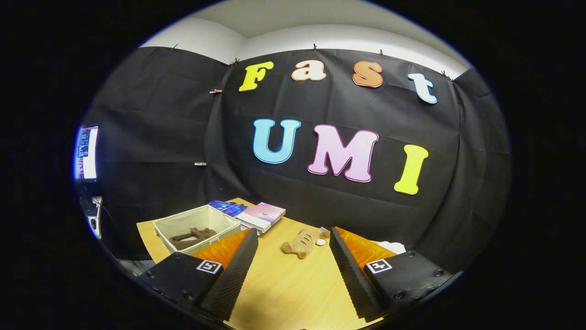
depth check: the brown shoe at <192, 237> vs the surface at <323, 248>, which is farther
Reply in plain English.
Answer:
Looks like the surface at <323, 248>.
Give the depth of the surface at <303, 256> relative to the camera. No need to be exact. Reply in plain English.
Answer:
Maybe 495 mm.
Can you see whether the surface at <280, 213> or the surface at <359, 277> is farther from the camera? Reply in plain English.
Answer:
The more distant is the surface at <280, 213>.
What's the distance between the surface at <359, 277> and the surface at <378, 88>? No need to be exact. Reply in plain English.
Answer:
Estimated: 965 mm.
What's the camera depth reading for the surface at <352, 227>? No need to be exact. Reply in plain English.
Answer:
Roughly 806 mm.
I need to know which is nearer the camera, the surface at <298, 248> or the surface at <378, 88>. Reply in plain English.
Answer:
It looks like the surface at <298, 248> is nearer.
